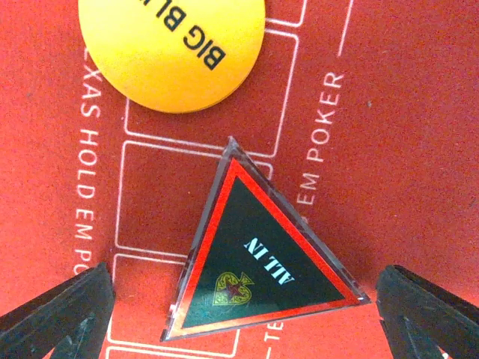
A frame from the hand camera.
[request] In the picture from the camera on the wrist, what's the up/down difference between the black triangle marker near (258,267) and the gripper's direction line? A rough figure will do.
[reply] Just 10 mm up.
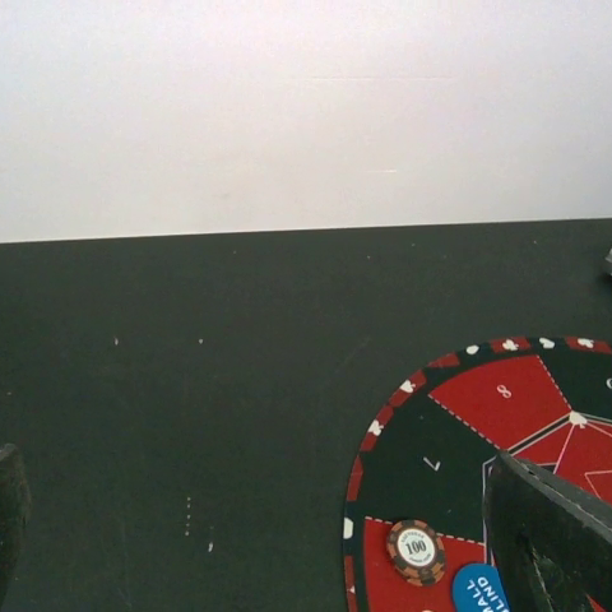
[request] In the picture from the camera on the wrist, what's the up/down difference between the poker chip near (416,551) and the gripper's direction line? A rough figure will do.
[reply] Just 235 mm down.
